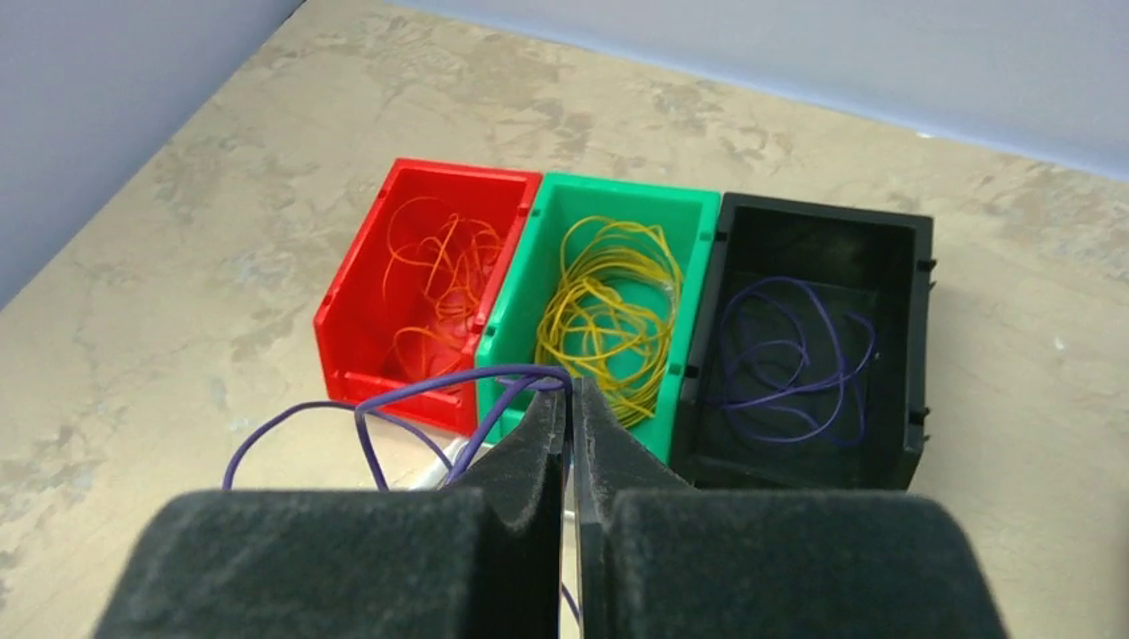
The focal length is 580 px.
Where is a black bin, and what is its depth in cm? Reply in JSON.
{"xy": [798, 249], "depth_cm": 37.7}
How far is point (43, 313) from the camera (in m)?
0.544
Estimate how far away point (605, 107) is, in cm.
52.4
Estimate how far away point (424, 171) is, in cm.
42.0
